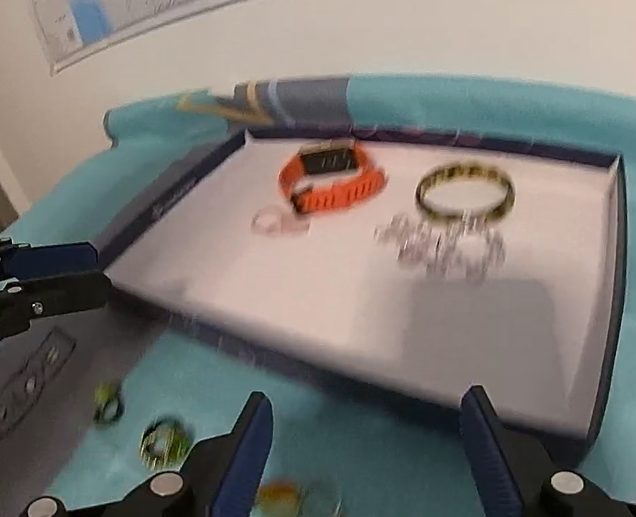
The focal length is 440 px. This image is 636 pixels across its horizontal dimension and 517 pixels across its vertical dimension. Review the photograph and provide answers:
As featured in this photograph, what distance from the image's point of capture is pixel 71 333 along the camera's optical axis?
27.0cm

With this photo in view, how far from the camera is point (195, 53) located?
0.463m

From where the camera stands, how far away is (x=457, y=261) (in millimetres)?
222

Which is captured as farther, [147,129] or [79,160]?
[79,160]

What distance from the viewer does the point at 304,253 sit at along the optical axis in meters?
0.260

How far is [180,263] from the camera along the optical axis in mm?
290

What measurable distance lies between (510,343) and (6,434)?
30.1cm

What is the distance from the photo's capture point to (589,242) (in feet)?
0.675

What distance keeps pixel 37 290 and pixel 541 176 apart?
0.286 metres

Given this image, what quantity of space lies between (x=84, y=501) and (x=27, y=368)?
134 millimetres

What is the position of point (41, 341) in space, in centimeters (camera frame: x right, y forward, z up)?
(-20.6, 27.3, -5.6)

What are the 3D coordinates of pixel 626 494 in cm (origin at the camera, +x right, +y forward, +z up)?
(10.9, 11.0, -8.4)

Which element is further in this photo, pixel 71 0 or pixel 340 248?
pixel 71 0

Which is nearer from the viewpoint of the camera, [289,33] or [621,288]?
[621,288]

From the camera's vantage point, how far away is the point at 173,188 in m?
0.323

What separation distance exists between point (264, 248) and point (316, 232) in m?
0.034

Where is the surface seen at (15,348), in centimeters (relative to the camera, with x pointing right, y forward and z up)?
(-23.9, 27.7, -6.3)

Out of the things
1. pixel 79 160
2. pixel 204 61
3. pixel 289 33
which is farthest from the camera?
pixel 79 160

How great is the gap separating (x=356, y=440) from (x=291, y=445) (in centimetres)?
2.8

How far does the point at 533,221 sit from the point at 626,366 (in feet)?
0.345

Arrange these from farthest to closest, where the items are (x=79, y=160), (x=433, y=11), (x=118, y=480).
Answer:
(x=79, y=160)
(x=433, y=11)
(x=118, y=480)

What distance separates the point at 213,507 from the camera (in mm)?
71

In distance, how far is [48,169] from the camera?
0.960 m
